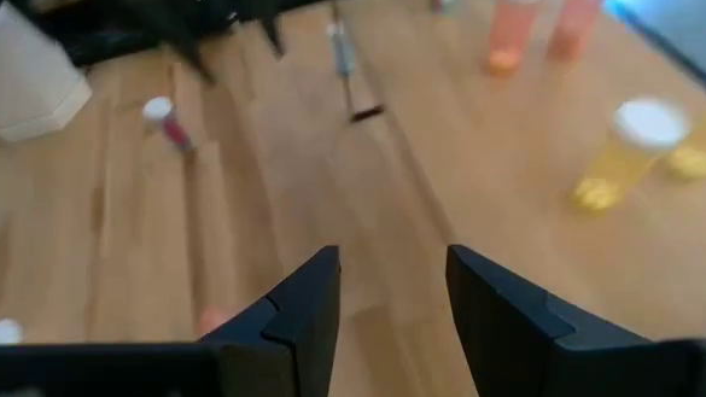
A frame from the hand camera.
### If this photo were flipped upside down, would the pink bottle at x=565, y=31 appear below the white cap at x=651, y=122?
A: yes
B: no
A

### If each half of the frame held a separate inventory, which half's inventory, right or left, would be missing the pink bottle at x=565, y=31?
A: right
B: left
B

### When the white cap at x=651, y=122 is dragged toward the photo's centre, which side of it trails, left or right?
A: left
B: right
B

